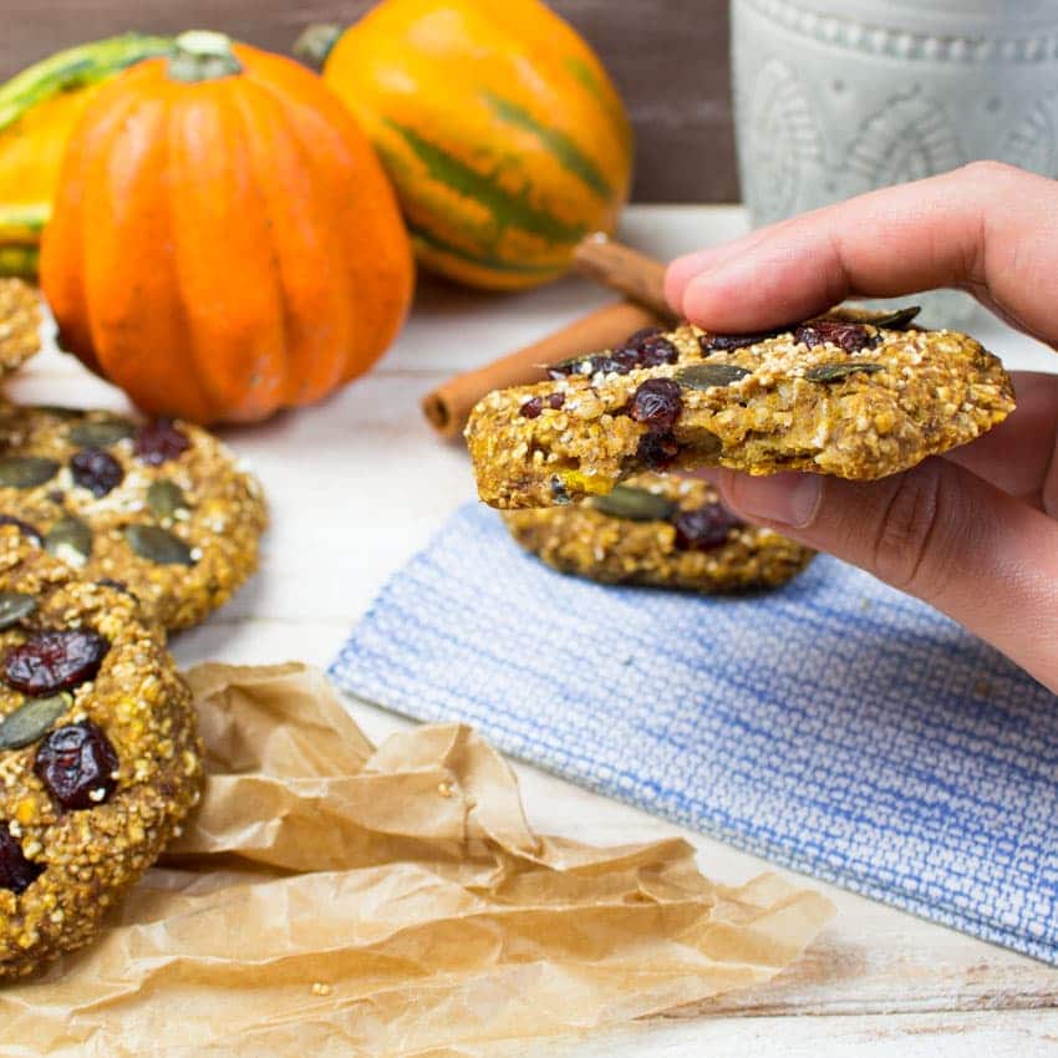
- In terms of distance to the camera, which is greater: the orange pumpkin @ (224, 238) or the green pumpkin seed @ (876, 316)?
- The orange pumpkin
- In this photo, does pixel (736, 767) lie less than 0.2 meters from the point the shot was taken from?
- No
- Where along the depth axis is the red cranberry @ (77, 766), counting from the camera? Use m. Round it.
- Approx. 0.34 meters
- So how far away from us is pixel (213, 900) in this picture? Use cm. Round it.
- Approx. 34 centimeters
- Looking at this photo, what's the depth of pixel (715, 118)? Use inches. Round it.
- Approx. 21 inches
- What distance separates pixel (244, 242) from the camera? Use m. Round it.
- Approx. 0.42 meters
